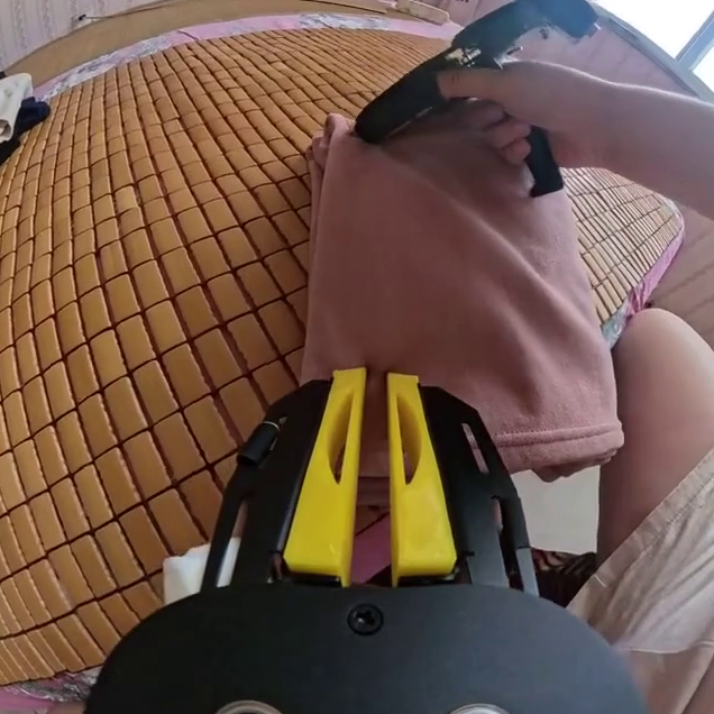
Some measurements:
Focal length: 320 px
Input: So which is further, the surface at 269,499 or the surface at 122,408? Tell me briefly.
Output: The surface at 122,408 is further.
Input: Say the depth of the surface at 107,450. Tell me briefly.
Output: Looks like 16.4 cm.
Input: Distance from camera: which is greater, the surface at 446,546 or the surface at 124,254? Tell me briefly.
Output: The surface at 124,254 is further.
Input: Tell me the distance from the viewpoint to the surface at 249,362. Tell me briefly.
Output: The depth is 20.2 cm.
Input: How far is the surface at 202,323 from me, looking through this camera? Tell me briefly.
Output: Somewhere near 20.6 cm.
